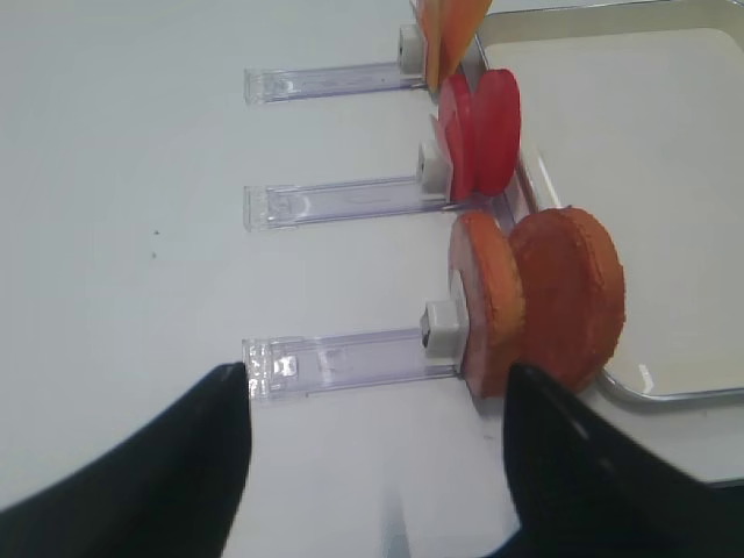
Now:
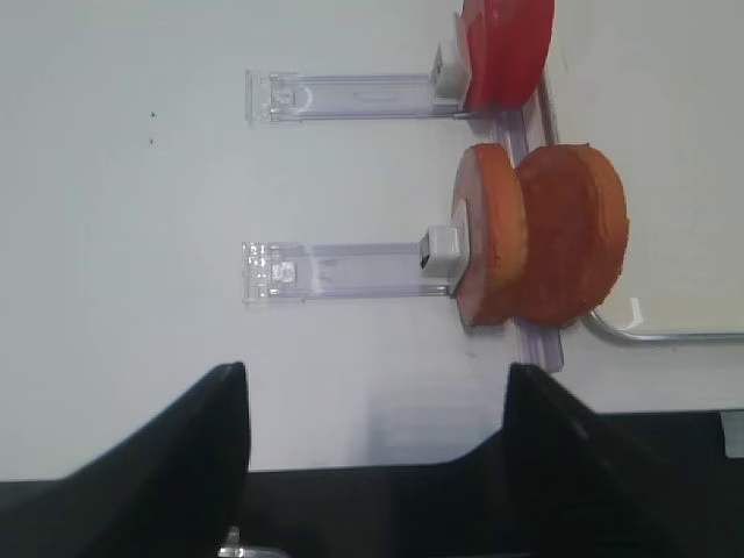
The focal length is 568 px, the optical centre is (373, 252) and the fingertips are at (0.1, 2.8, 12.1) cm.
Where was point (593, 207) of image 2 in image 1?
[585, 257]
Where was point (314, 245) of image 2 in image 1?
[315, 338]
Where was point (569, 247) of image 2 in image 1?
[568, 301]
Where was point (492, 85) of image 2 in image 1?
[472, 173]
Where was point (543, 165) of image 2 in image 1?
[531, 232]
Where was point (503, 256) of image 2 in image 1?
[501, 309]
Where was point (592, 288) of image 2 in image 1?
[599, 339]
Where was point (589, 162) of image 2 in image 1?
[573, 216]
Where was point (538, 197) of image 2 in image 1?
[530, 261]
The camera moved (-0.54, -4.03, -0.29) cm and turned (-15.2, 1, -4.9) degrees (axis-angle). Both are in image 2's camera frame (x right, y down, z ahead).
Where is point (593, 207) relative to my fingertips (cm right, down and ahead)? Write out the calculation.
Match in image 1: (585, 257)
Lens distortion: small
Corrected for the turn = (585, 257) rotated by (15.2, -1, 4.9) degrees = (585, 122)
Parallax in y = 122 - 207 = -85 px
Pixels from centre = 122 - 252 = -130 px
Depth = (focal length · move down - pixels from centre · move ahead) / parallax = (568 · (-4.03) - (-130) · (-0.29)) / (-85) = (-2289.04 - 37.7) / (-85) = -2326.74 / (-85) = 27.4 cm
Right of the camera = (x - centre x) · depth / focal length = (593 - 373) · 27.4 / 568 = 10.6 cm
Down from the camera = (y - centre y) · depth / focal length = (207 - 252) · 27.4 / 568 = -2.2 cm
Offset = (right, down, depth) - fingertips = (10.6, -2.2, 27.4) - (0.1, 2.8, 12.1) = (10.5, -5.0, 15.3) cm
Between the fingers? no
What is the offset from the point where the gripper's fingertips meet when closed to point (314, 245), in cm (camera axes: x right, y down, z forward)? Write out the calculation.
Match in image 1: (315, 338)
Lens distortion: small
Corrected for the turn = (315, 338) rotated by (15.2, -1, 4.9) degrees = (304, 181)
Parallax in y = 181 - 245 = -64 px
Pixels from centre = 181 - 252 = -71 px
Depth = (focal length · move down - pixels from centre · move ahead) / parallax = (568 · (-4.03) - (-71) · (-0.29)) / (-64) = (-2289.04 - 20.59) / (-64) = -2309.63 / (-64) = 36.1 cm
Right of the camera = (x - centre x) · depth / focal length = (314 - 373) · 36.1 / 568 = -3.7 cm
Down from the camera = (y - centre y) · depth / focal length = (245 - 252) · 36.1 / 568 = -0.4 cm
Offset = (right, down, depth) - fingertips = (-3.7, -0.4, 36.1) - (0.1, 2.8, 12.1) = (-3.8, -3.2, 24.0) cm
Between the fingers? no
